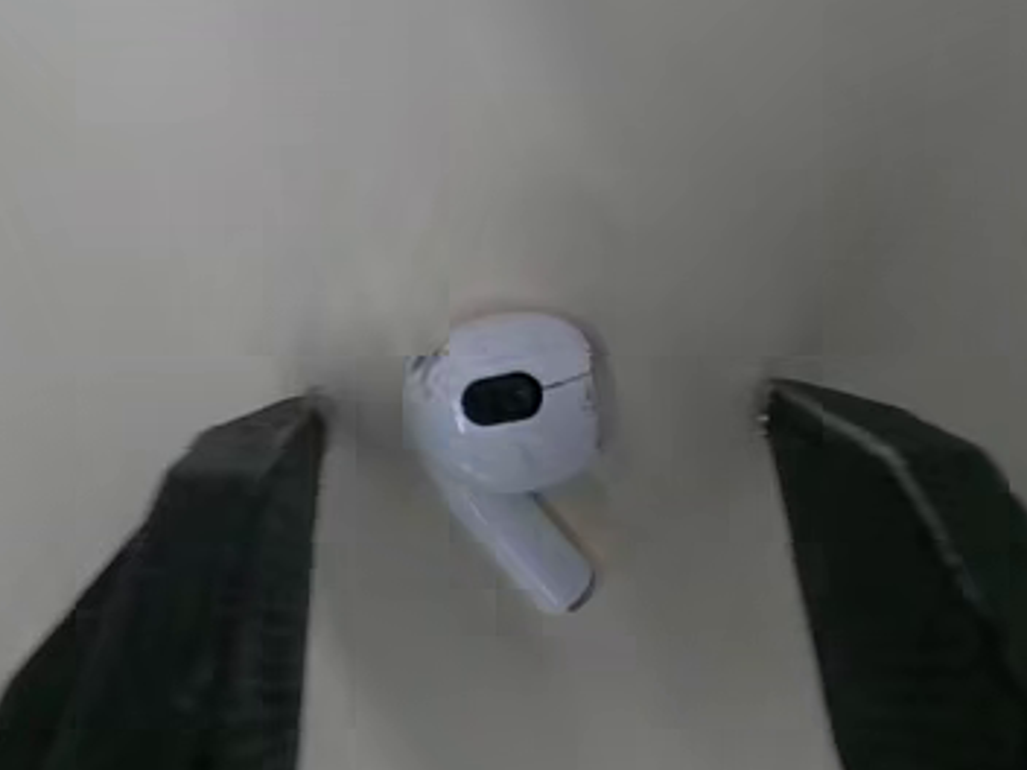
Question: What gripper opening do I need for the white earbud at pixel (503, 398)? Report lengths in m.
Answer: 0.015 m

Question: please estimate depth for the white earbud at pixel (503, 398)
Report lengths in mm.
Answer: 99 mm

